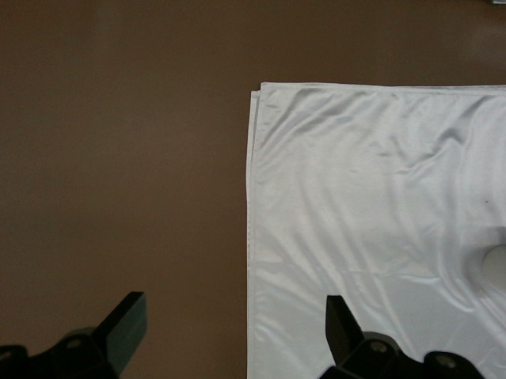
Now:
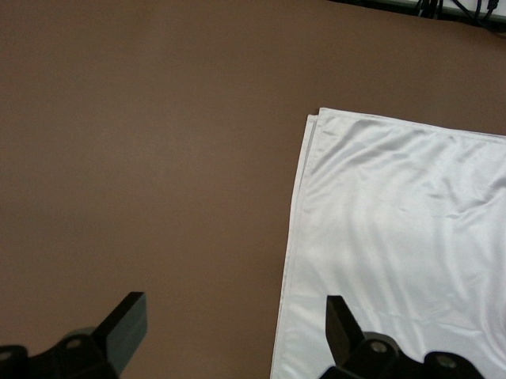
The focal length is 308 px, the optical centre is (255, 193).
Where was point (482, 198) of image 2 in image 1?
[431, 151]
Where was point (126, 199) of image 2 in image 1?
[98, 191]
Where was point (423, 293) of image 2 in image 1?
[380, 248]
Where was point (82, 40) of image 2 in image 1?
[36, 49]
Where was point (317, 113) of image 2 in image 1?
[259, 88]
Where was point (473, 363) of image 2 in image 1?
[434, 308]
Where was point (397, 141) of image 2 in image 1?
[340, 105]
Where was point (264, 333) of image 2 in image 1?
[236, 298]
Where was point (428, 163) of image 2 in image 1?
[372, 123]
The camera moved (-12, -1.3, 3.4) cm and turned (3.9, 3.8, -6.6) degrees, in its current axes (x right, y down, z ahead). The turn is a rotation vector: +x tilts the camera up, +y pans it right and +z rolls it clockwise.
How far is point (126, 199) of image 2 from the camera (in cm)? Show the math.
Same point in image 1: (98, 191)
Lens distortion: small
With the camera's turn undone = (98, 191) rotated by (-3.9, -3.8, 6.6) degrees = (71, 192)
Parallax in x = 71 − 126 = -55 px
Pixels from centre = 71 − 255 = -184 px
Depth = (focal length × move right − pixels from centre × move ahead) ÷ parallax = (308 × (-12) − (-184) × 3.4) ÷ (-55) = (-3696 − (-625.6)) ÷ (-55) = -3070.4 ÷ (-55) = 55.8 cm
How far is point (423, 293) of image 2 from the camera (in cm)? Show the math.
Same point in image 1: (380, 248)
Lens distortion: small
With the camera's turn undone = (380, 248) rotated by (-3.9, -3.8, 6.6) degrees = (350, 281)
Parallax in x = 350 − 423 = -73 px
Pixels from centre = 350 − 255 = 95 px
Depth = (focal length × move right − pixels from centre × move ahead) ÷ parallax = (308 × (-12) − 95 × 3.4) ÷ (-73) = (-3696 − 323) ÷ (-73) = -4019 ÷ (-73) = 55.1 cm
